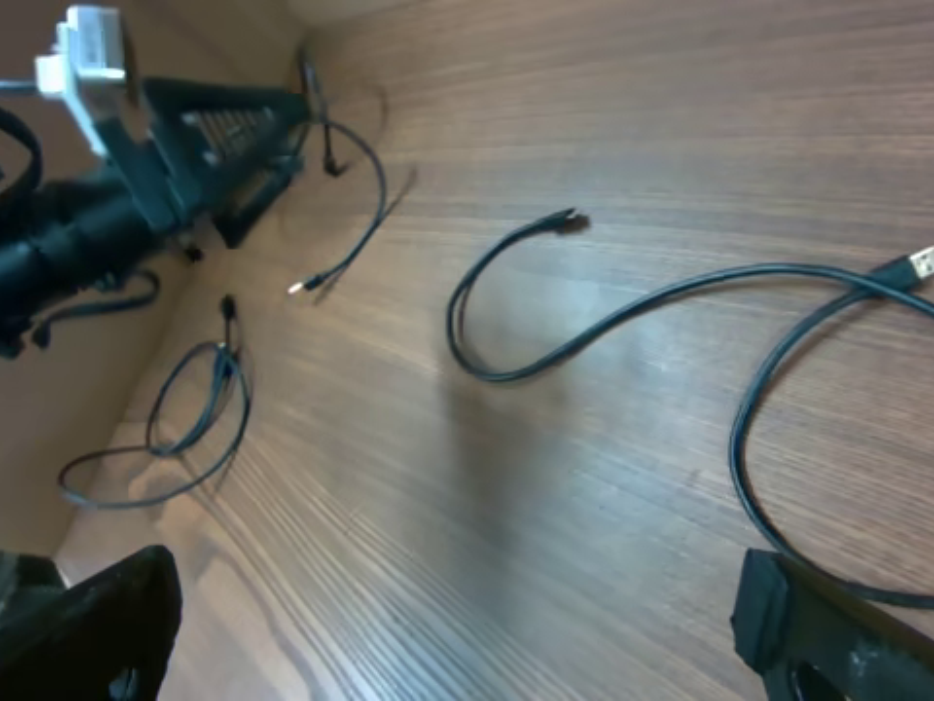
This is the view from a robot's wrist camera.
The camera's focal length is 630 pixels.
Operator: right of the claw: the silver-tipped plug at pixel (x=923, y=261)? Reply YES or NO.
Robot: YES
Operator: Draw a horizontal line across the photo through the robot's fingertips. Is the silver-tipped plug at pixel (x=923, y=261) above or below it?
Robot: above
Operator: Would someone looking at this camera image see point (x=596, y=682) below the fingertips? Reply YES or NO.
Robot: YES
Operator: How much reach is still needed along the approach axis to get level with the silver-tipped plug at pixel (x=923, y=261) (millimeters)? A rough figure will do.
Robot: 224
